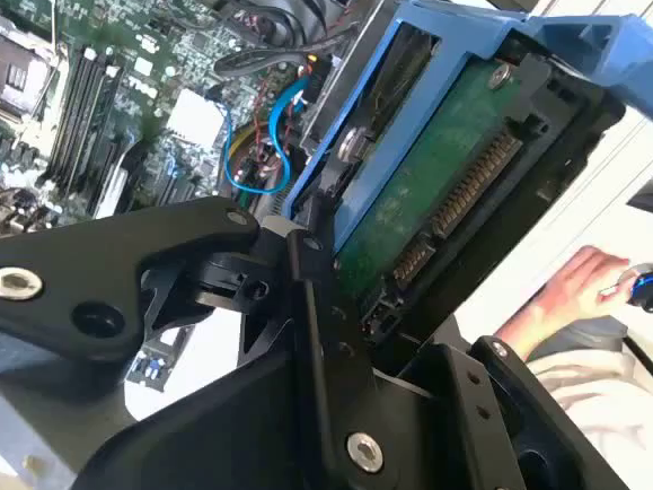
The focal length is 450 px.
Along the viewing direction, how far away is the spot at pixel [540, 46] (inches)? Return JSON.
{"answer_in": 3.7}

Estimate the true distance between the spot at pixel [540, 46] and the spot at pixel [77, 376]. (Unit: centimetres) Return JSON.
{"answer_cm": 10.5}

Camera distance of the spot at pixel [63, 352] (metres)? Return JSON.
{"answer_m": 0.061}

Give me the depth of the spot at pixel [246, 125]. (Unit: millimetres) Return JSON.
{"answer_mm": 381}

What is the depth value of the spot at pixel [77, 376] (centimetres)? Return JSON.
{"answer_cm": 6.3}

